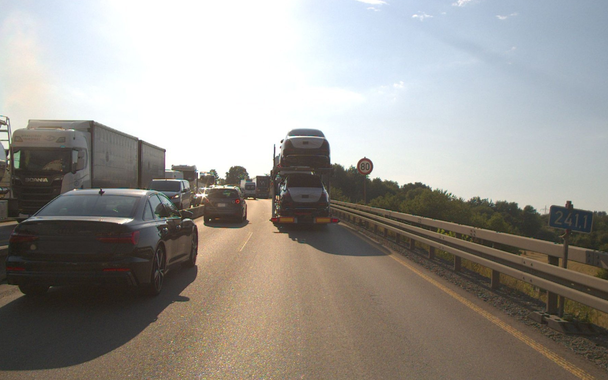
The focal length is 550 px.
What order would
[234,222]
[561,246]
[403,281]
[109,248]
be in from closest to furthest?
[109,248] < [561,246] < [403,281] < [234,222]

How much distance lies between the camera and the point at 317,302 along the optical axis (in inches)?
296

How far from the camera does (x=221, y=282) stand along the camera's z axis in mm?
9069

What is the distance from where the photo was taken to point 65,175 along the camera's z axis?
20704 mm

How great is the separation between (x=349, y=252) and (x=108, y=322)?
8.13 m

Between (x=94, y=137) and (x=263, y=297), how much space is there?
1742 centimetres

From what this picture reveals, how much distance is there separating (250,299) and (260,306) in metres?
0.48

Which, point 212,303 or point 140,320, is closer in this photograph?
point 140,320

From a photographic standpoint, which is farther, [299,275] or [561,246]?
[299,275]

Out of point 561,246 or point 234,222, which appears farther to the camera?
point 234,222

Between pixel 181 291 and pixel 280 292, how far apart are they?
1.47 meters

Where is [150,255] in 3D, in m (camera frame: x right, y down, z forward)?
(-2.00, 0.82, 7.22)

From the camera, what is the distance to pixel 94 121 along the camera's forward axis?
75.3 ft

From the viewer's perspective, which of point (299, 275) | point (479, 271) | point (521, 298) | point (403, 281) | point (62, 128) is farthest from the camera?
point (62, 128)

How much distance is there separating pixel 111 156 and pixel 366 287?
19.5m

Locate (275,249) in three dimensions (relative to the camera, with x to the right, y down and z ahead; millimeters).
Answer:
(-724, 1445, 14062)

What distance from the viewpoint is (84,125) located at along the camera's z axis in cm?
2240

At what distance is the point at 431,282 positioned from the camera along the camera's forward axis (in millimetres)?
9378

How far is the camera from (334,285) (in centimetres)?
892

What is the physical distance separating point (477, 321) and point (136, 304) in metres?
4.18

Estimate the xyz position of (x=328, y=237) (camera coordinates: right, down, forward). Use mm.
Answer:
(782, 1478, 17890)

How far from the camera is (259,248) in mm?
14340

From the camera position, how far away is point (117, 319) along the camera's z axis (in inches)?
251
